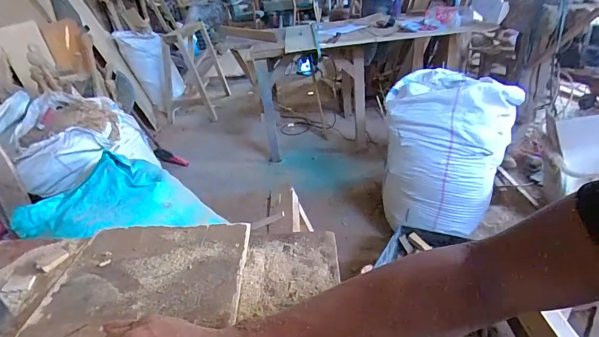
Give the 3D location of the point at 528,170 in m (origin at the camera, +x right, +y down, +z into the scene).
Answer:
(1.220, 0.008, 1.895)

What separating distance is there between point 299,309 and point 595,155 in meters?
1.805

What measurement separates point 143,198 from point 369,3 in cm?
160.9

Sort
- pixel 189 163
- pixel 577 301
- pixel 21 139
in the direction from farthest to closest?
1. pixel 189 163
2. pixel 21 139
3. pixel 577 301

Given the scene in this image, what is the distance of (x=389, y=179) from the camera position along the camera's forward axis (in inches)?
57.84

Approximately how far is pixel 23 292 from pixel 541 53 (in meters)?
1.892

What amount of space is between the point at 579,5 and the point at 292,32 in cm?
141.7

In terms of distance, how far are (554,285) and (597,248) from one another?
4.6 cm

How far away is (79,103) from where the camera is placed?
1380 mm

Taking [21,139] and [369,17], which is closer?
[21,139]

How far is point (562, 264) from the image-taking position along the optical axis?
1.006ft

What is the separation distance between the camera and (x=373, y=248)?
5.372ft

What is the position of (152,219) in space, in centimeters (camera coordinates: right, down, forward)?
(-48.0, 16.5, 115.9)

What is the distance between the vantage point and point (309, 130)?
247.8 centimetres

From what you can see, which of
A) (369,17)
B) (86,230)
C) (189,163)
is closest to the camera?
(86,230)

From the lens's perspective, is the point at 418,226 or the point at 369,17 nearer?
the point at 418,226

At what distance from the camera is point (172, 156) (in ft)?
7.312

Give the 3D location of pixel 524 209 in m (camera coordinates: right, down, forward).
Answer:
(1.067, 0.195, 1.687)

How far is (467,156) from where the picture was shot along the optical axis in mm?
1304

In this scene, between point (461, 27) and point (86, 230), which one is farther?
point (461, 27)

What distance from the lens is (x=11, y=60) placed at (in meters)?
1.782

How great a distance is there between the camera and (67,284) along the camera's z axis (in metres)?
0.452

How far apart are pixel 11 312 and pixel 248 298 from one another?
0.930 ft
